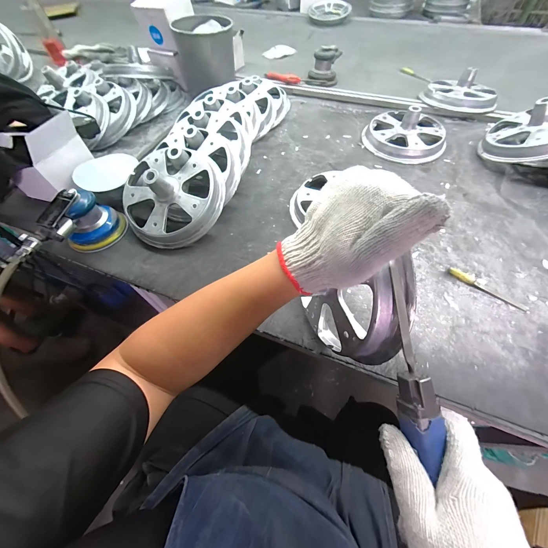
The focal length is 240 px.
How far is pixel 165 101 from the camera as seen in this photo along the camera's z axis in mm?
734

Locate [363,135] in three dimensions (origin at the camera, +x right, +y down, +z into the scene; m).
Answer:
(0.244, -0.377, 0.661)

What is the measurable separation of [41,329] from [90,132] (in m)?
1.056

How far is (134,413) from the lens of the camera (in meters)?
0.231

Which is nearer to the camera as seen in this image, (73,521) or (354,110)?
(73,521)

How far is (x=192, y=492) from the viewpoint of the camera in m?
0.272

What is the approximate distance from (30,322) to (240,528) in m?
1.329

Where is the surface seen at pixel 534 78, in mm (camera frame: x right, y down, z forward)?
(903, -679, 842)

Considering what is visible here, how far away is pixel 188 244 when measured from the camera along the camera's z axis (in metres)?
0.478

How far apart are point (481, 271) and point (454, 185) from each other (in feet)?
0.775

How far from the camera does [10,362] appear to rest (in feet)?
3.023

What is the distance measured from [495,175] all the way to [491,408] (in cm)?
52.0

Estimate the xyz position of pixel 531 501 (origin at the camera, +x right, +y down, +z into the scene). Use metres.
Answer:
(0.388, 0.343, 0.365)

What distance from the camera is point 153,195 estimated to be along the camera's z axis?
0.467 m

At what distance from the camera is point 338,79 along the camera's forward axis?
849 millimetres

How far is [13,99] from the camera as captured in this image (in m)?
0.415

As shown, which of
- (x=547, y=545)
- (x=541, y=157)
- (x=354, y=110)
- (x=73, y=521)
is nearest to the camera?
(x=73, y=521)

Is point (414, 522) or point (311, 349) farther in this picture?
point (311, 349)

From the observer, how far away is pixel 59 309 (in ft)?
3.709

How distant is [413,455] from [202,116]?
67.0cm

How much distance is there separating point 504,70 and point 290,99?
82.0cm

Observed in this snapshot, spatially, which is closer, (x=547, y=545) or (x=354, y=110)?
(x=547, y=545)

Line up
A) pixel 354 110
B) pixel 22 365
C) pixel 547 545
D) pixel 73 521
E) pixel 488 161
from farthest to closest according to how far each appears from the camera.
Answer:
pixel 22 365, pixel 354 110, pixel 488 161, pixel 547 545, pixel 73 521
